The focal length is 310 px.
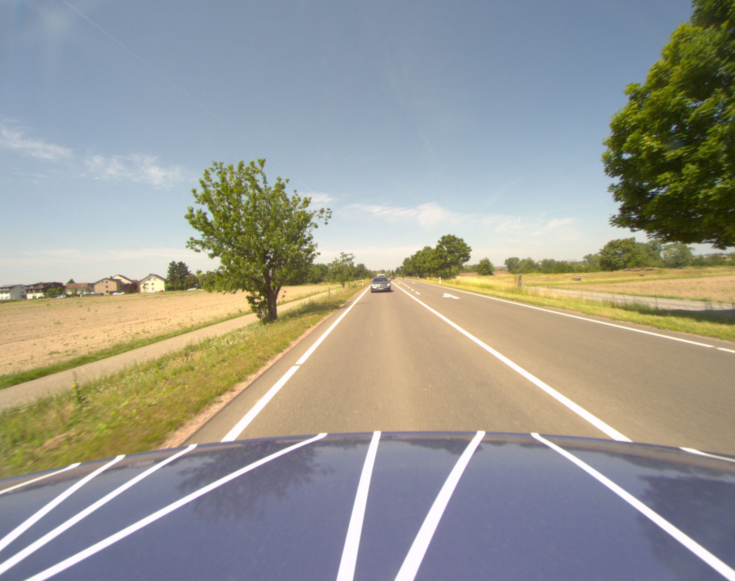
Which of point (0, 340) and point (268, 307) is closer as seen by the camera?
point (268, 307)

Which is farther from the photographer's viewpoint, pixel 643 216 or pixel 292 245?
pixel 292 245

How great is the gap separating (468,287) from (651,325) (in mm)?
22479

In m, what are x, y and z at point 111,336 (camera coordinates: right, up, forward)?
(-15.08, -2.70, 18.81)

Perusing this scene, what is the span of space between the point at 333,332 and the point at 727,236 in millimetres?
9920

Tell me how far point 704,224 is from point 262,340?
1183 centimetres

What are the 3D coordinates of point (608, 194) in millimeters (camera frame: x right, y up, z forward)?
(7586, 3017, 9297)

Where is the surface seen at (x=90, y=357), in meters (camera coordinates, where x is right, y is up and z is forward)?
(-10.87, -2.61, 12.59)

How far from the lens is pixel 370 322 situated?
11.1 metres

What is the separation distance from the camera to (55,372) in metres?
11.0

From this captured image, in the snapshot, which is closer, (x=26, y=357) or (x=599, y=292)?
(x=26, y=357)

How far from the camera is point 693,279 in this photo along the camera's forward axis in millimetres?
33271

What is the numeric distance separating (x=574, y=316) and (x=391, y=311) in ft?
23.1

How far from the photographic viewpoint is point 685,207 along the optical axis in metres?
7.19

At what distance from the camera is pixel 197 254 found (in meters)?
14.6

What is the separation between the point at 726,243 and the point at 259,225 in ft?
51.8

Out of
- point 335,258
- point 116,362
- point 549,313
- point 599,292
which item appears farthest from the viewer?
point 335,258

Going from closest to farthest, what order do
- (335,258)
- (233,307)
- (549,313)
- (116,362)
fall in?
(549,313)
(116,362)
(233,307)
(335,258)

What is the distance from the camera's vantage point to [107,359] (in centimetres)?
1273

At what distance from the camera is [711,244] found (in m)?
7.60

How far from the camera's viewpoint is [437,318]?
11184 mm

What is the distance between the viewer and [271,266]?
1393 centimetres

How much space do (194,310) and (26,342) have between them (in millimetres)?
15506
